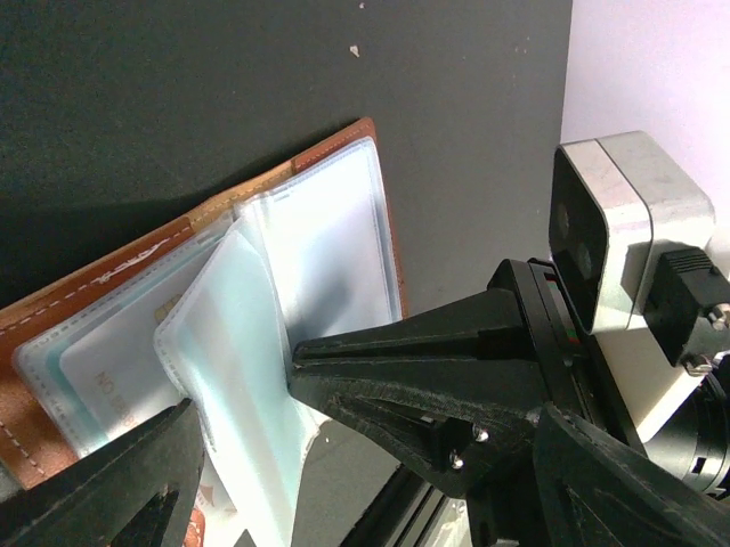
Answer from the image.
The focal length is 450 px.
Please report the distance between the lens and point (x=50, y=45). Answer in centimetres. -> 8.9 cm
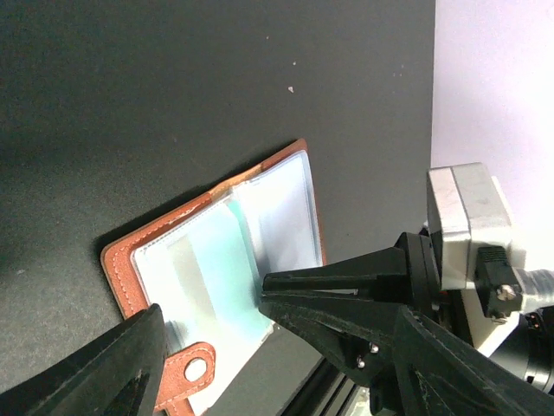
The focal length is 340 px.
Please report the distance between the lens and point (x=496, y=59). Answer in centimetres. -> 60.2 cm
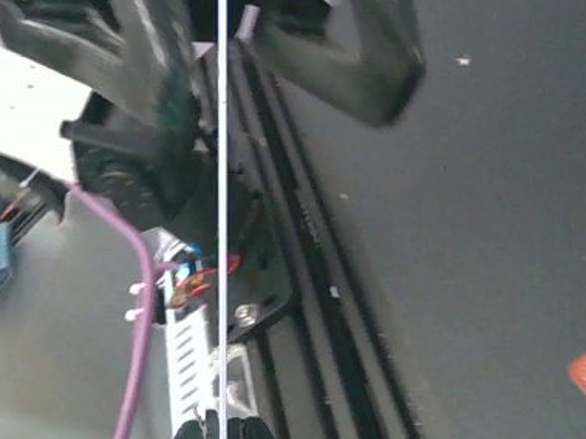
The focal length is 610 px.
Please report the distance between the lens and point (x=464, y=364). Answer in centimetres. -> 29.7 cm
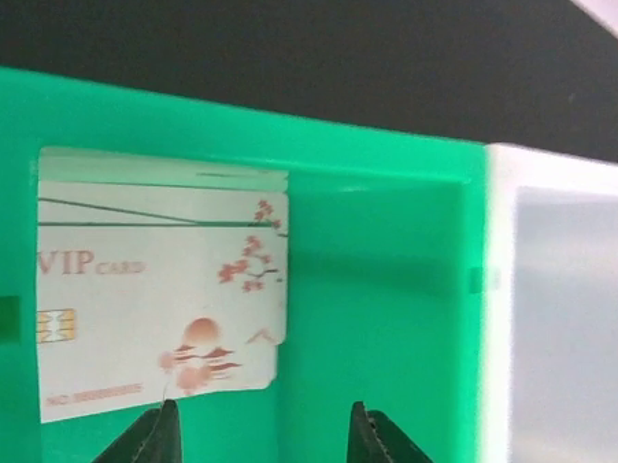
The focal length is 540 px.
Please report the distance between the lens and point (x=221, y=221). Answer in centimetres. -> 17.3 cm
